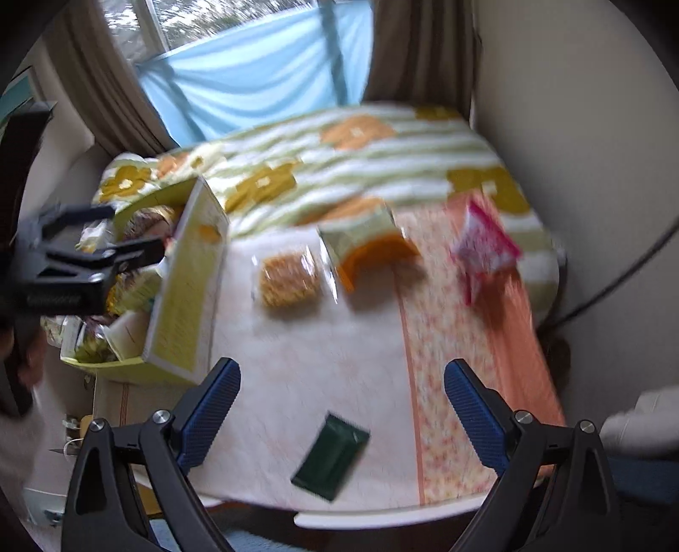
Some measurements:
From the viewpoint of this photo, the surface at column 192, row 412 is 74 millimeters away.
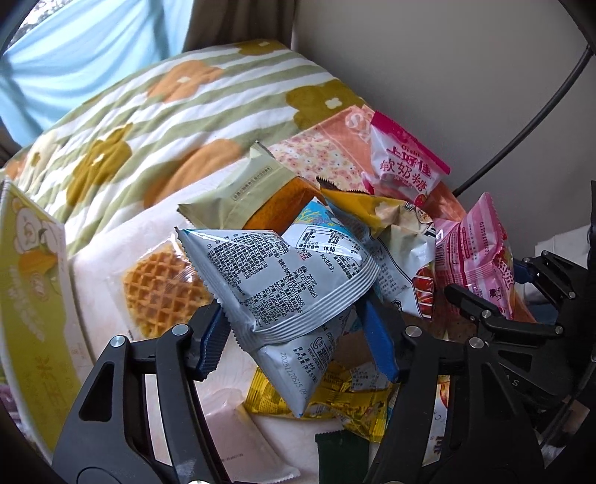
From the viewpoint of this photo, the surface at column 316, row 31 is 747 millimeters away.
